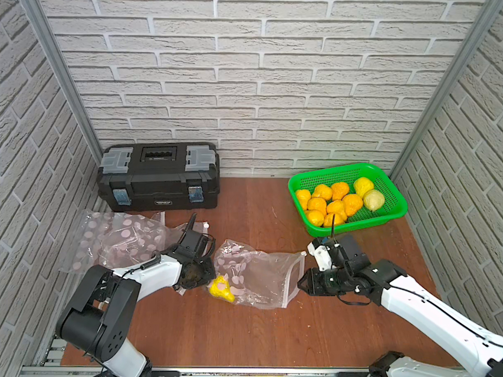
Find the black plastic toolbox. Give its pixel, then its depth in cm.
(161, 175), 99.2 cm
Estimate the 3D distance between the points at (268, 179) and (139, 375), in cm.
81.8
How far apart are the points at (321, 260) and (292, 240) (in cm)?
28.4
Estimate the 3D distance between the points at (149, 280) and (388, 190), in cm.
91.3
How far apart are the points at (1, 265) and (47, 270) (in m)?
0.189
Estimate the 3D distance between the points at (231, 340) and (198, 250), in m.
0.279
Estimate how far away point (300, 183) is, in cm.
112.4
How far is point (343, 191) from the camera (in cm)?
111.5
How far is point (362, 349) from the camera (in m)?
0.822
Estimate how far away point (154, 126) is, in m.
1.090
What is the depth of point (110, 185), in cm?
98.5
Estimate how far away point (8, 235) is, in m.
0.721
